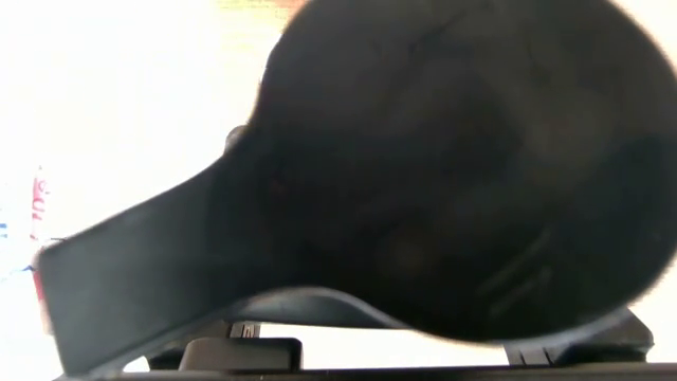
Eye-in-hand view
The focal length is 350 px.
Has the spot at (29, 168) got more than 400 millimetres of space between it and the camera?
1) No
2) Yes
1
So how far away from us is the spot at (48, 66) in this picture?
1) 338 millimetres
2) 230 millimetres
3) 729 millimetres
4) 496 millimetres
2
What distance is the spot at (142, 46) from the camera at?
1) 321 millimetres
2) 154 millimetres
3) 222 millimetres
3
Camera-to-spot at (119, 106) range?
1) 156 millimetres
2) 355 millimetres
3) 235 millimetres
3
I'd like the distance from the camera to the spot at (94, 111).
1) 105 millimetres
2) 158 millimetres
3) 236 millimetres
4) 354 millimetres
3
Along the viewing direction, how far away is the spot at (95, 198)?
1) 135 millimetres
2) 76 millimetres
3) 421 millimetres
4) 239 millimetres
4
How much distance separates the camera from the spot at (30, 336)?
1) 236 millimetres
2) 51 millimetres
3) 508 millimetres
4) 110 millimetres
1
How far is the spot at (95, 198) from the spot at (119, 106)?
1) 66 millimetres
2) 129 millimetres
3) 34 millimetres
1
